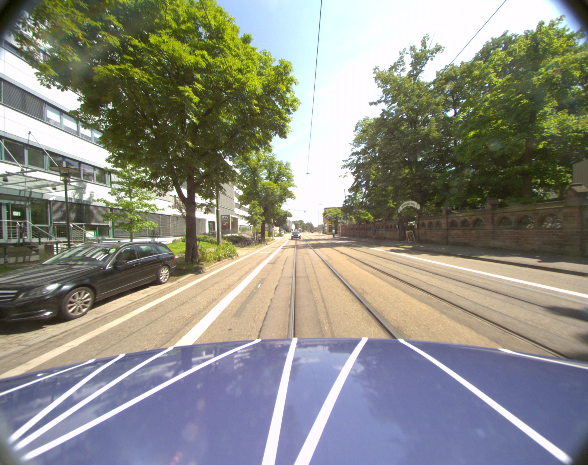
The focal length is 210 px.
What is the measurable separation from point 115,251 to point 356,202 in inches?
1667

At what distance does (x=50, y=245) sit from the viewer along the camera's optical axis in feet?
36.8

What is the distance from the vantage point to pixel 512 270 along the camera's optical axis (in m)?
7.57

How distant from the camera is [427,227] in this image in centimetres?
1730

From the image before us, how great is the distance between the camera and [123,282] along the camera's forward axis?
5309 mm

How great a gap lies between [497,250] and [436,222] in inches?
210

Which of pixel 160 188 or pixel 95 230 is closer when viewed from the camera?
pixel 160 188

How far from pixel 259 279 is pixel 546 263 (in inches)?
424

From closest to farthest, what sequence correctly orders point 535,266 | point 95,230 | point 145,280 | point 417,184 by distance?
point 145,280, point 535,266, point 95,230, point 417,184

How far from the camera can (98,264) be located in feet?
16.3

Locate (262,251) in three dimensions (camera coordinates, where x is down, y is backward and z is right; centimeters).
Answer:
(145, -1813, -291)

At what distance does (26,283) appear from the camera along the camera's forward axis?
3.95 metres

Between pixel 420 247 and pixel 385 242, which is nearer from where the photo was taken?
pixel 420 247

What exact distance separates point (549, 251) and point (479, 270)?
14.9ft

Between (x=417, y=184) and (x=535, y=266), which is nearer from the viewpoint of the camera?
(x=535, y=266)

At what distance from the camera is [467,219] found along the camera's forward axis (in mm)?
13115

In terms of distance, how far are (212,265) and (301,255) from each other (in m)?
5.57

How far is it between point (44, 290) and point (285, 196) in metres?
25.5

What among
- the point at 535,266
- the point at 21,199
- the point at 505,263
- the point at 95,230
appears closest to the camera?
the point at 535,266

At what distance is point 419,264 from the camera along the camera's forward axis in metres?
9.02

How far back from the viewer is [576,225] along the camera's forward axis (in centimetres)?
791

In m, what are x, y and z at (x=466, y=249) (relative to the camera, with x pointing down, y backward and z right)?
(0.91, -12.57, 10.42)

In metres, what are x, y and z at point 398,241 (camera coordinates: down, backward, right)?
(0.70, -21.69, 10.89)
